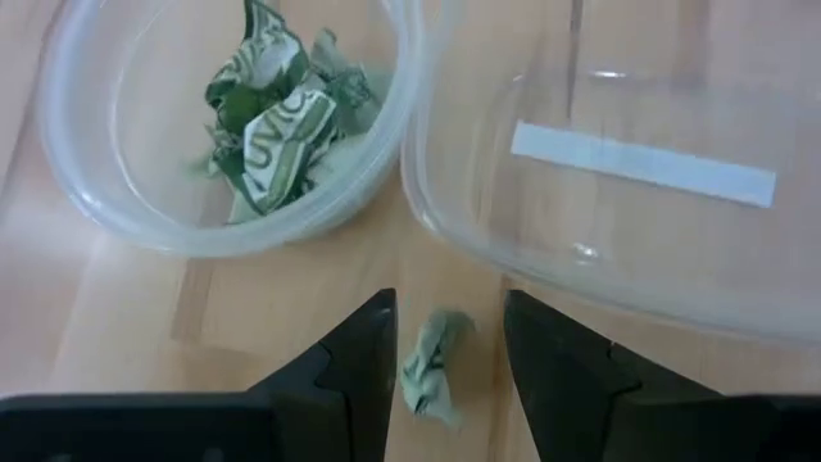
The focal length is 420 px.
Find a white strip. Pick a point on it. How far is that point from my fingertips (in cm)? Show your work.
Where the fingertips would meet: pixel (453, 308), depth ≈ 11.0 cm
White strip: pixel (642, 163), depth ≈ 17.5 cm
Forward = object depth − fingertip depth = 17.5 − 11.0 = 6.5 cm
Right of the fingertips ≈ 8.6 cm
Down from the fingertips ≈ -4.9 cm
Straight-line distance = √(forward² + right² + down²) = √(6.5² + 8.6² + (-4.9)²) = 11.8 cm
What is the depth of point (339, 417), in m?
0.054
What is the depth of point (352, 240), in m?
0.184
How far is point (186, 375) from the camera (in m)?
0.183
